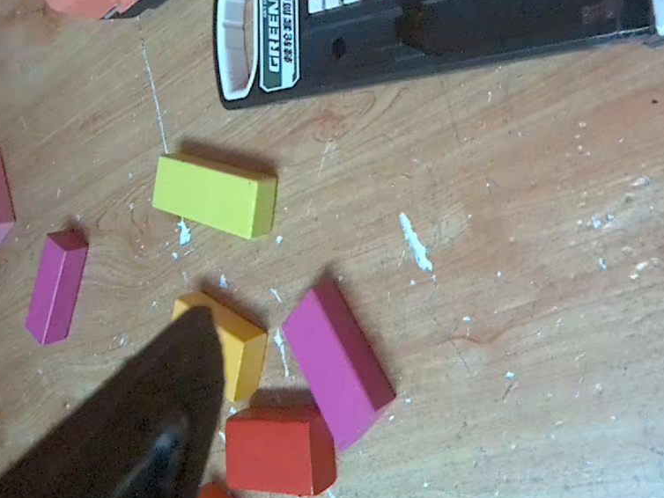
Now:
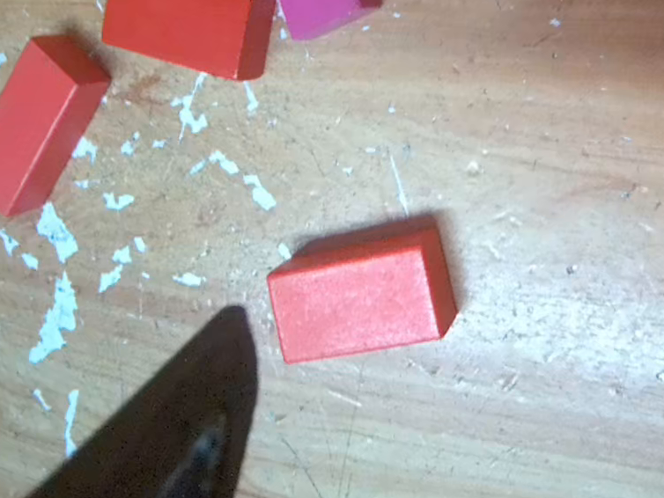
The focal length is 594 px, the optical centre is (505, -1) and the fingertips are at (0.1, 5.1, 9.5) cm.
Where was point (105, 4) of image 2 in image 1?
[226, 454]
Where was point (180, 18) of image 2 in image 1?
[269, 454]
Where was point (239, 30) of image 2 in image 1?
[307, 452]
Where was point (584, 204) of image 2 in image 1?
out of view
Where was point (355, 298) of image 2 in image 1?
out of view
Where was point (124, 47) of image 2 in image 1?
[243, 488]
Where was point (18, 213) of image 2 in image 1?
out of view
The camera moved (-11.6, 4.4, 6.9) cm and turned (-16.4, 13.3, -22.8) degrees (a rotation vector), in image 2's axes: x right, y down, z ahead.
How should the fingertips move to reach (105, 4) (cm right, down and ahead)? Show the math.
Same point in image 1: (226, 454)
Lens distortion: small
Corrected for the turn = (226, 454) rotated by (16.4, -13.3, 22.8) degrees = (-42, 118)
Disparity in x = -42 - 105 = -147 px
Pixels from centre = -42 - 505 = -547 px
Depth = (focal length * move right - pixels from centre * move ahead) / disparity = (594 * (-11.6) - (-547) * 6.9) / (-147) = (-6890.4 - (-3774.3)) / (-147) = -3116.1 / (-147) = 21.2 cm
Right of the camera = (x - centre x) * depth / focal length = (105 - 505) * 21.2 / 594 = -14.3 cm
Down from the camera = (y - centre y) * depth / focal length = (4 - (-1)) * 21.2 / 594 = 0.2 cm
Offset = (right, down, depth) - fingertips = (-14.3, 0.2, 21.2) - (0.1, 5.1, 9.5) = (-14.4, -4.9, 11.7) cm
Between the fingers? no
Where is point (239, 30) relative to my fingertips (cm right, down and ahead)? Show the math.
Same point in image 1: (307, 452)
Lens distortion: small
Corrected for the turn = (307, 452) rotated by (16.4, -13.3, 22.8) degrees = (50, 140)
Disparity in x = 50 - 239 = -189 px
Pixels from centre = 50 - 505 = -455 px
Depth = (focal length * move right - pixels from centre * move ahead) / disparity = (594 * (-11.6) - (-455) * 6.9) / (-189) = (-6890.4 - (-3139.5)) / (-189) = -3750.9 / (-189) = 19.8 cm
Right of the camera = (x - centre x) * depth / focal length = (239 - 505) * 19.8 / 594 = -8.9 cm
Down from the camera = (y - centre y) * depth / focal length = (30 - (-1)) * 19.8 / 594 = 1.0 cm
Offset = (right, down, depth) - fingertips = (-8.9, 1.0, 19.8) - (0.1, 5.1, 9.5) = (-9.0, -4.1, 10.3) cm
Between the fingers? no
